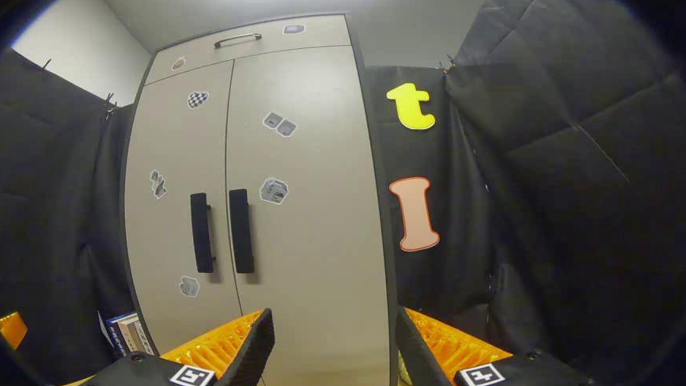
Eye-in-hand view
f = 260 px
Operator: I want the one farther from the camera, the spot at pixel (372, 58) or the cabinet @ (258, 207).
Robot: spot at pixel (372, 58)
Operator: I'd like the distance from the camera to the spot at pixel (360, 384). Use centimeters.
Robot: 36.2
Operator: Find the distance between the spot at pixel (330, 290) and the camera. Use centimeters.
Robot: 38.5
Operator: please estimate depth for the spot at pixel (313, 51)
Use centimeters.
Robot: 45.7
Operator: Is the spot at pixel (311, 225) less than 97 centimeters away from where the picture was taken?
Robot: yes
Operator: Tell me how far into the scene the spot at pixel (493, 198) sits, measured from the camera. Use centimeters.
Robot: 85.7
